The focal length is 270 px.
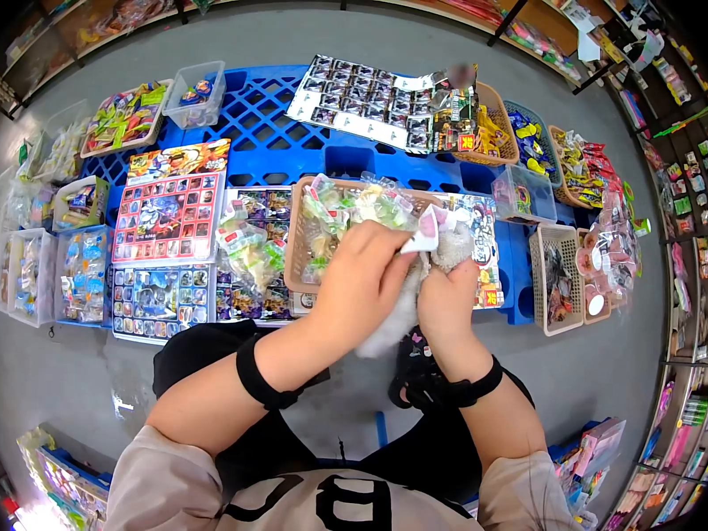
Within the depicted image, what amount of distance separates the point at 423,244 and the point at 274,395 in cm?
18.9

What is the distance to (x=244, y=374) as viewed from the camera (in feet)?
0.70

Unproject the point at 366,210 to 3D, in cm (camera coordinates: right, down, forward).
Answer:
(2.6, -11.3, 55.6)

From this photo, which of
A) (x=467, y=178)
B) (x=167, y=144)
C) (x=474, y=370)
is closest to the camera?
(x=474, y=370)

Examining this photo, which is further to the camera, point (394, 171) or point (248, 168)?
point (394, 171)

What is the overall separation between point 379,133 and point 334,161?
0.15 meters

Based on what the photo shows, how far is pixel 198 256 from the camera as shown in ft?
1.84

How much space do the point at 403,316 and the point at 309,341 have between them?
91mm

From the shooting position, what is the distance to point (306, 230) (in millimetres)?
615

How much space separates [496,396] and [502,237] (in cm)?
61.3

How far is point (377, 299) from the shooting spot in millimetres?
219

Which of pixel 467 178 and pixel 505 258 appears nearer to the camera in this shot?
pixel 505 258

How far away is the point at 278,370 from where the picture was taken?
0.723 ft

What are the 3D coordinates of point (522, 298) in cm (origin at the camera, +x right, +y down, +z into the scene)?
(54.4, 10.2, 74.9)

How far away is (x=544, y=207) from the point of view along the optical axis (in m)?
0.76

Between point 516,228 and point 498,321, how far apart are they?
315 millimetres

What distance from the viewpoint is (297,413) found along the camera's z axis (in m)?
0.69

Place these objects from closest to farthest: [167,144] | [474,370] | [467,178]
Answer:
[474,370] → [167,144] → [467,178]

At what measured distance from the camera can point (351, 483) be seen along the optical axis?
216 millimetres

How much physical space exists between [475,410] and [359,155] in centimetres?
68.6

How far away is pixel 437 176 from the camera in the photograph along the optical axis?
725 millimetres

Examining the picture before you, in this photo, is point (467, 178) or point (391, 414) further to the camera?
point (467, 178)

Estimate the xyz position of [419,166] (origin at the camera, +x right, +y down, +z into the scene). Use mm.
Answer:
(188, -283, 727)
